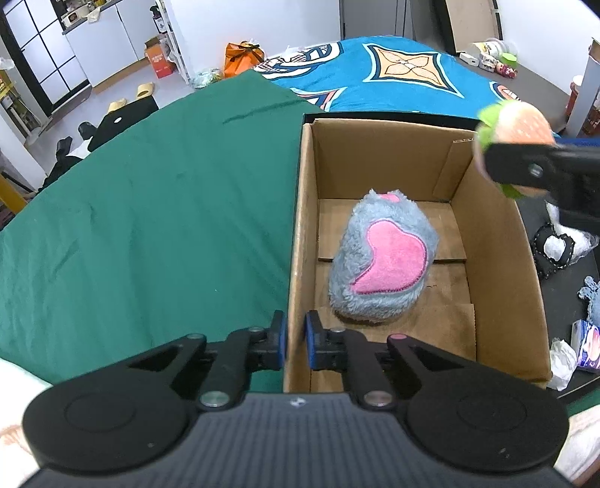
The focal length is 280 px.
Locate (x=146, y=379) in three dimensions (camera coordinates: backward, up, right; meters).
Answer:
(-0.060, -0.034, -0.040)

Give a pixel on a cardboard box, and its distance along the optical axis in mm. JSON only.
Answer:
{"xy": [495, 232], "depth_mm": 172}

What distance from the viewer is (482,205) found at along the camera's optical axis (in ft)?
0.625

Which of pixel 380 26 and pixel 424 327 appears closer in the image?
pixel 424 327

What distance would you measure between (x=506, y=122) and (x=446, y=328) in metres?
0.163

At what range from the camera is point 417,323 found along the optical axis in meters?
0.199

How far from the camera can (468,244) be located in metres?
0.216

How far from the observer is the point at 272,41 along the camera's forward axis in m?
1.179

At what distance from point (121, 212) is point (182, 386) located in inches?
13.63

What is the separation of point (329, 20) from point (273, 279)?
165.2 cm

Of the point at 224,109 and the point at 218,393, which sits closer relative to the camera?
the point at 218,393

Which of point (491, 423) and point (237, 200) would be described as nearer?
point (491, 423)

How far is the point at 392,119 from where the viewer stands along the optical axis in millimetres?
299

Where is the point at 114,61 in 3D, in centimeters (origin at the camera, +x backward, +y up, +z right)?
(-156.4, 159.9, -154.6)

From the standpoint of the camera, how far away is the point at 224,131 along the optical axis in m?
0.376

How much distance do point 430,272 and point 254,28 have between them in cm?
147.1

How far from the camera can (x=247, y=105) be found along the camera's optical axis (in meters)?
0.401

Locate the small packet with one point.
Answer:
(587, 343)

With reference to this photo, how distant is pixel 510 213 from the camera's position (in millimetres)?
151
